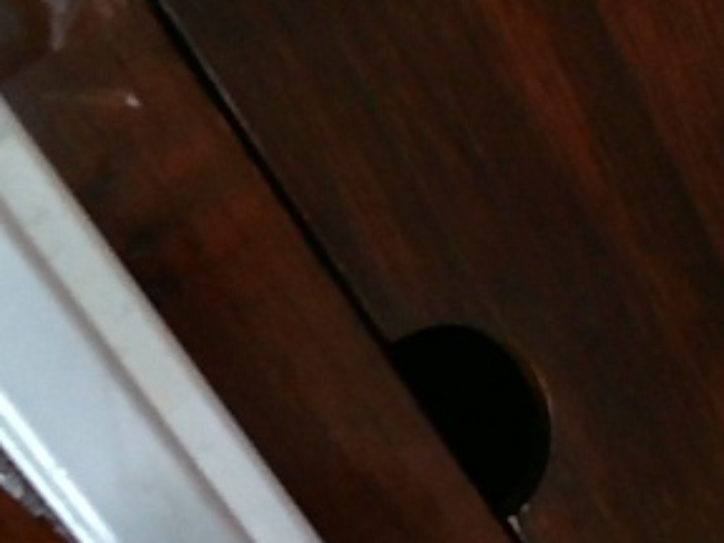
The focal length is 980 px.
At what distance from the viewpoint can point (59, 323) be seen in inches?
5.46

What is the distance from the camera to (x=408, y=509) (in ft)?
0.57

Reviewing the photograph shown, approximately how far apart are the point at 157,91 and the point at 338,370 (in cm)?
5.4

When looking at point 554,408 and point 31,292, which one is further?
point 554,408

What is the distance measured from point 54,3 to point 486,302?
86 mm

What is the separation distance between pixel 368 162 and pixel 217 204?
0.03m

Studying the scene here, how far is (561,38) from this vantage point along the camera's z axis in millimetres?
179

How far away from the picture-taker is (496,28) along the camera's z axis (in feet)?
0.58

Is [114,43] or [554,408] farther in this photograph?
[554,408]

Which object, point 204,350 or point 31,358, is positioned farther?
point 204,350

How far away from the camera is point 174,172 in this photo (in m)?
0.16

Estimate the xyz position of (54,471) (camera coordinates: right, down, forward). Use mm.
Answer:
(-43, 28, 139)

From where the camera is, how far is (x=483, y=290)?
178 mm

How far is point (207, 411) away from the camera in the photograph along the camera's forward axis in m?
0.15

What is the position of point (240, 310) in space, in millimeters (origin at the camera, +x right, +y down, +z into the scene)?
(-20, 7, 165)

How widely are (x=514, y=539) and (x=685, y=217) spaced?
71 mm

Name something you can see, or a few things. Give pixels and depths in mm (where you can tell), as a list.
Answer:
- round notch (478, 413)
- long white bar handle (99, 441): 139 mm

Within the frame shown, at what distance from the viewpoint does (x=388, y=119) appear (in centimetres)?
17.2
